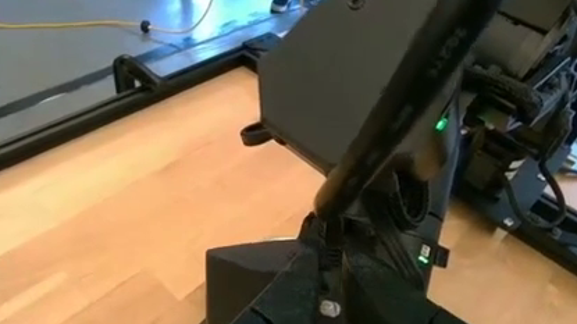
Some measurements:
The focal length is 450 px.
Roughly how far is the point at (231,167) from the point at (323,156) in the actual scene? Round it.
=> Around 36 centimeters.
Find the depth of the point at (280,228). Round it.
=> Around 46 centimeters.
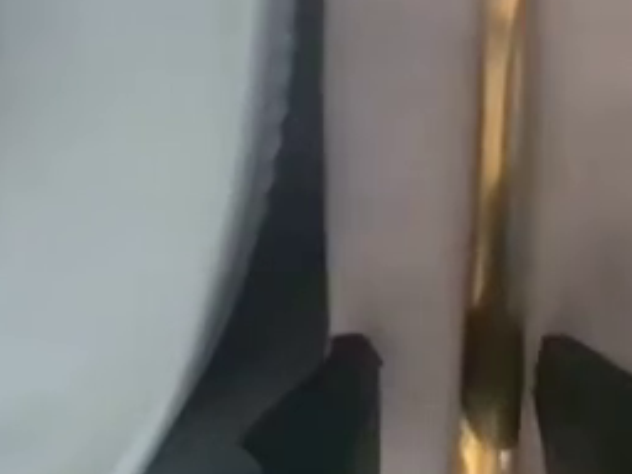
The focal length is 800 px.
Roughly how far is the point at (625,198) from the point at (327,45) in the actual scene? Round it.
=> Around 4 centimeters.
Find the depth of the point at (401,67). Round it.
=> Around 10 centimeters.
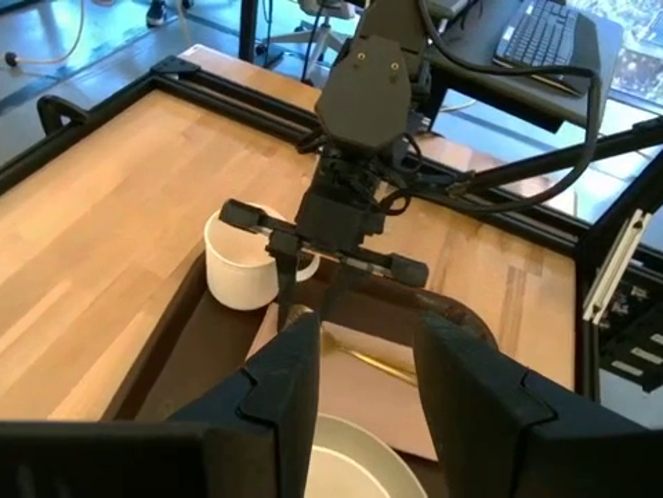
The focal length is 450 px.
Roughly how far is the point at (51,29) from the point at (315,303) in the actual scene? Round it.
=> Around 266 centimeters.
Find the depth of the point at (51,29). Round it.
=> Around 234 centimeters.
